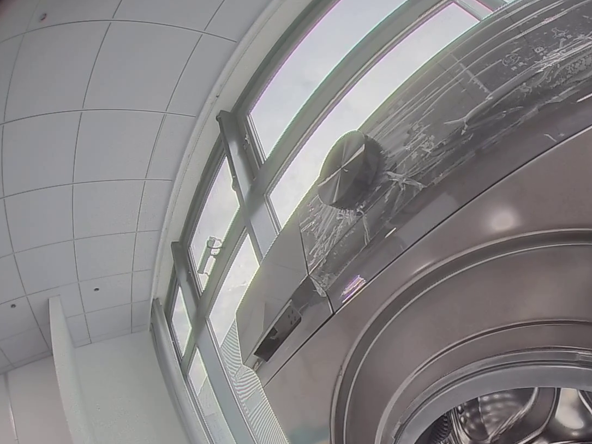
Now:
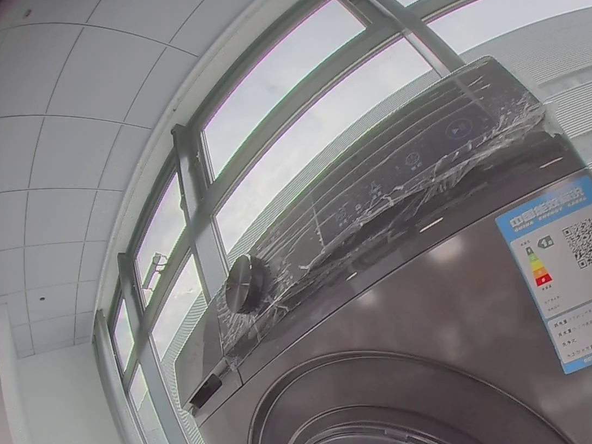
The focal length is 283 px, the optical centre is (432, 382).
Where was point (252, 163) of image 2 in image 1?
[305, 137]
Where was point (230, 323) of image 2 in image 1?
[321, 229]
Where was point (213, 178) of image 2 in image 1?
[264, 158]
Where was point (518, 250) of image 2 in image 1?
out of view
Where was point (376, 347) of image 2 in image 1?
[575, 223]
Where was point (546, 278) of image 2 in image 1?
out of view
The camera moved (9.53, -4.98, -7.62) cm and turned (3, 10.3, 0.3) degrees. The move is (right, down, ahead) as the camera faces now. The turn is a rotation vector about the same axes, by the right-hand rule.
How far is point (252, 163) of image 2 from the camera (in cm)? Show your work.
Same point in image 1: (305, 137)
Lens distortion: too large to triangulate
Depth ≈ 110.9 cm
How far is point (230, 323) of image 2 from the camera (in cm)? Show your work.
Same point in image 1: (321, 229)
Lens distortion: too large to triangulate
Depth ≈ 27.2 cm
